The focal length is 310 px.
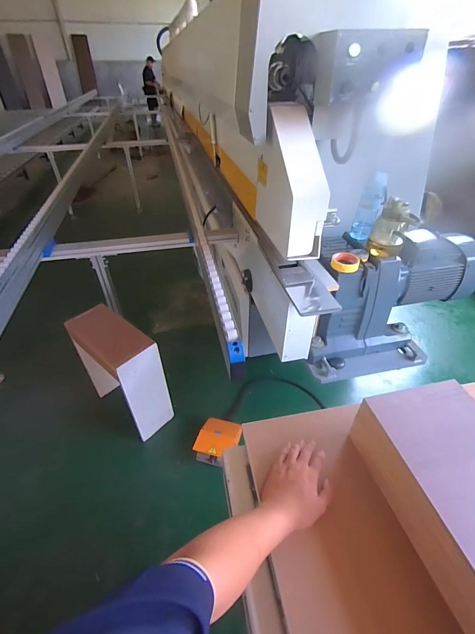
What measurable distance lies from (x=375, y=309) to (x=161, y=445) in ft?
3.89

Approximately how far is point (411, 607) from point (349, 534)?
0.350ft

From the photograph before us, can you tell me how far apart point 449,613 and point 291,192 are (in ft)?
2.95

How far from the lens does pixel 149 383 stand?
140.7 centimetres

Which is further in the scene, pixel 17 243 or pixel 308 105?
pixel 17 243

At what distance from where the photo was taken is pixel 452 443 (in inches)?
19.77

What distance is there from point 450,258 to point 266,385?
1100mm

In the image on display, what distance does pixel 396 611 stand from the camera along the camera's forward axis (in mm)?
436

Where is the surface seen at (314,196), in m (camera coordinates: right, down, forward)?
(0.227, -0.352, 0.915)

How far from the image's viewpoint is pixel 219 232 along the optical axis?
2.24 metres

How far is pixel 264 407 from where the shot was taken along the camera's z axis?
1.80m

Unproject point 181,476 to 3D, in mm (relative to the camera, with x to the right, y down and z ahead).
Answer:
(-267, 763, 1493)

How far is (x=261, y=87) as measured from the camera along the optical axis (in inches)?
35.35

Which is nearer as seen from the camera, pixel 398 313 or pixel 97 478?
pixel 97 478

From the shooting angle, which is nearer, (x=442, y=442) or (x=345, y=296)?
(x=442, y=442)

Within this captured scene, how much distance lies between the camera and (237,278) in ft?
5.48

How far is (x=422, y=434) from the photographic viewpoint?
517mm

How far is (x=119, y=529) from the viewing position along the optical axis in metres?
1.41

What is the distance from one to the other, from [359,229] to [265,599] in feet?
3.72

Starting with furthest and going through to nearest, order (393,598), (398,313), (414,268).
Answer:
1. (398,313)
2. (414,268)
3. (393,598)

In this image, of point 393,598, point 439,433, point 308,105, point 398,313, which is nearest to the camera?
point 393,598

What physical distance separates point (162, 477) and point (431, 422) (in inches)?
51.86

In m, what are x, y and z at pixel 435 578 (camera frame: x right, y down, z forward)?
(0.286, 0.377, 0.451)
